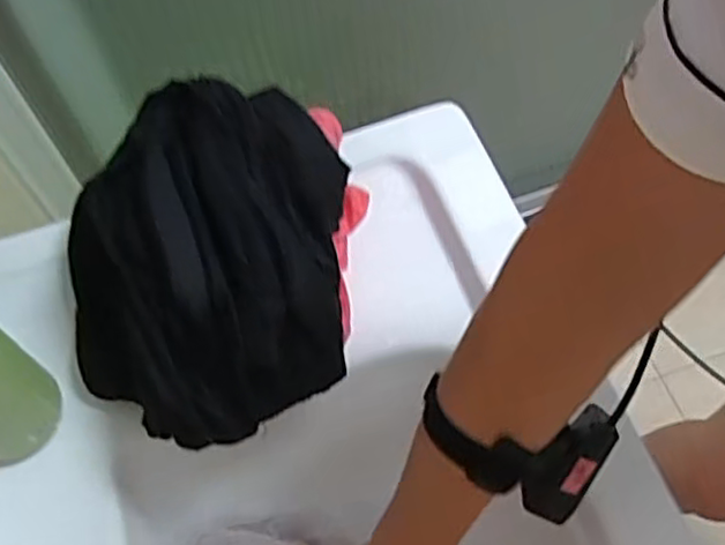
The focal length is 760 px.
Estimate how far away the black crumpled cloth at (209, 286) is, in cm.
51.1
